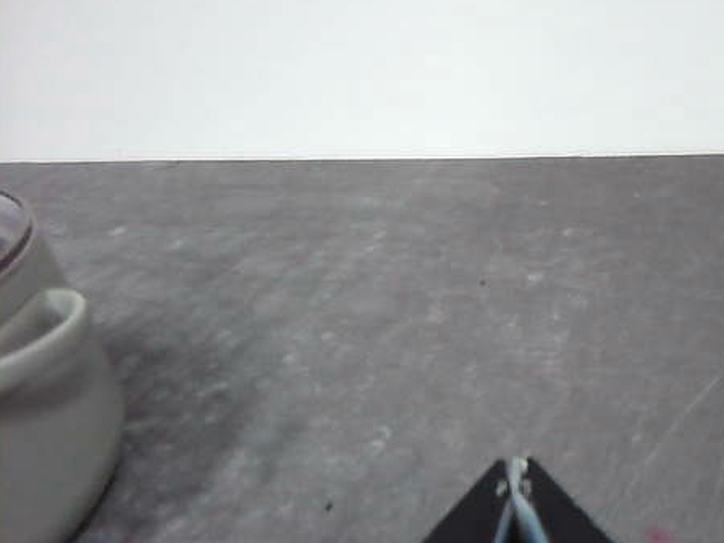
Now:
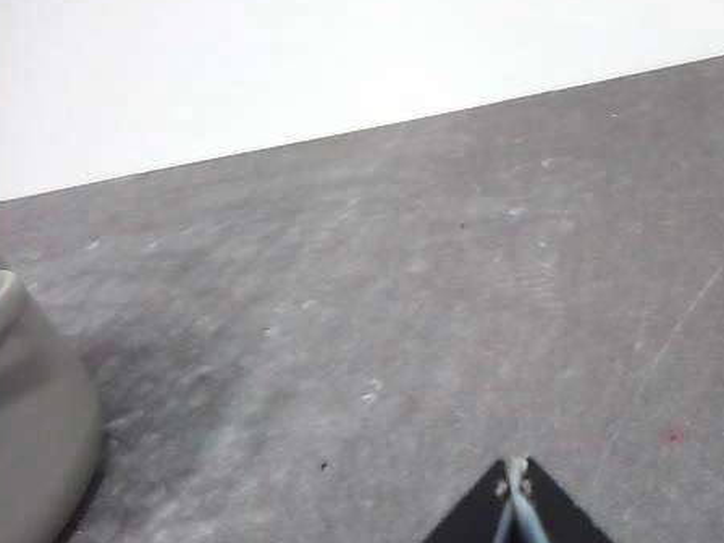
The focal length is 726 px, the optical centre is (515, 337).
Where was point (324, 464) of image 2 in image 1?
[329, 505]
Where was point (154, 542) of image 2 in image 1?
out of view
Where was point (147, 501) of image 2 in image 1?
[157, 513]
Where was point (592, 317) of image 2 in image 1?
[595, 402]
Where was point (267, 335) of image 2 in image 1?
[285, 361]
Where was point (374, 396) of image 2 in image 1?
[382, 444]
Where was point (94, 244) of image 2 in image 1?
[119, 230]
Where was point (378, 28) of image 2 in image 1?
[427, 69]
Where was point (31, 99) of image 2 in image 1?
[76, 72]
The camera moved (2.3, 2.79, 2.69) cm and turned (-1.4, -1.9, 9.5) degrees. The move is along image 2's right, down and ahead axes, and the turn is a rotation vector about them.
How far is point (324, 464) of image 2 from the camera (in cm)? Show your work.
In image 1: (329, 505)
Lens distortion: small
Without the rotation = (329, 505) rotated by (1.4, 1.9, -9.5) degrees = (384, 511)
Parallax in x = 384 - 324 = 60 px
Pixels from centre = 384 - 515 = -131 px
Depth = (focal length · move right - pixels from centre · move ahead) / parallax = (726 · 2.3 - (-131) · 2.69) / 60 = (1669.8 - (-352.39)) / 60 = 2022.19 / 60 = 33.7 cm
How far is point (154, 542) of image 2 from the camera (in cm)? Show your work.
In image 1: out of view, so can't triangulate
Depth by eye ≈ 31.8 cm
